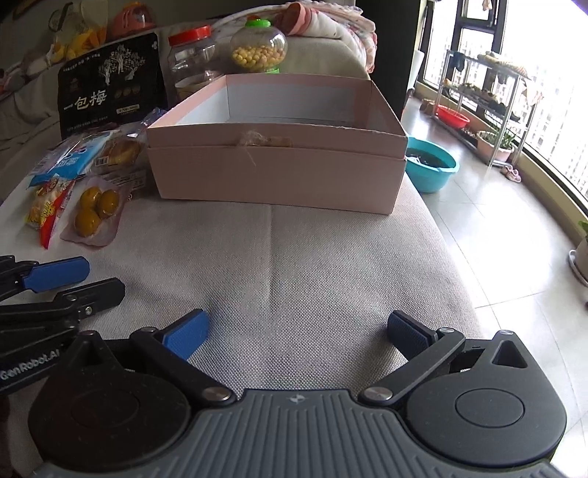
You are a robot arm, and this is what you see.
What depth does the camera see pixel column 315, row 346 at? Approx. 13.9 cm
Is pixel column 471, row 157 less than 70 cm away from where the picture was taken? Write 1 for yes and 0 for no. 0
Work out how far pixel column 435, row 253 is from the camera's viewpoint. Approx. 18.9 cm
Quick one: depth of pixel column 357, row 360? Approx. 13.4 cm
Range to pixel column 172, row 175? Approx. 20.4 cm
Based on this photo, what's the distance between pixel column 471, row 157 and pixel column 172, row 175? Approx. 215.6 cm
